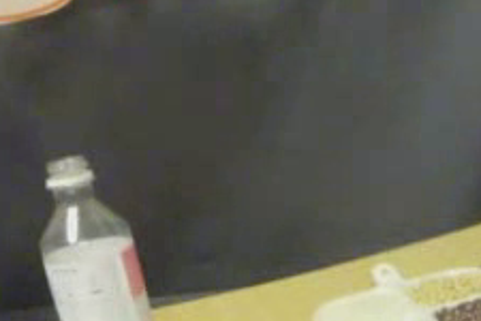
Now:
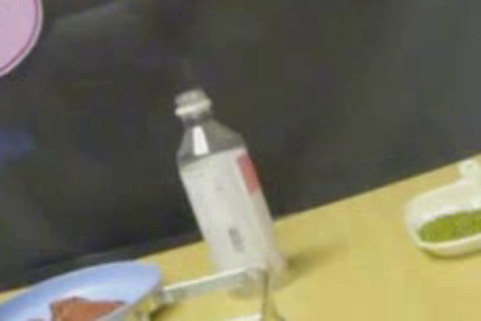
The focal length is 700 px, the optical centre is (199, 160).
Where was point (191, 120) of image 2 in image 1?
[65, 196]
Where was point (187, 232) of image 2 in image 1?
[39, 314]
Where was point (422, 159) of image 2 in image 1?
[317, 248]
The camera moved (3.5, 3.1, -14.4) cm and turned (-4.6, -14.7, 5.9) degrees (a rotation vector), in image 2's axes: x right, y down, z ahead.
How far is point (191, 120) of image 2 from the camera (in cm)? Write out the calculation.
Same point in image 1: (65, 196)
Lens distortion: too large to triangulate
Estimated depth ≈ 58.9 cm
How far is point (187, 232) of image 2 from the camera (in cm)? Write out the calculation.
Same point in image 1: (39, 314)
Lens distortion: too large to triangulate
Estimated depth ≈ 97.7 cm
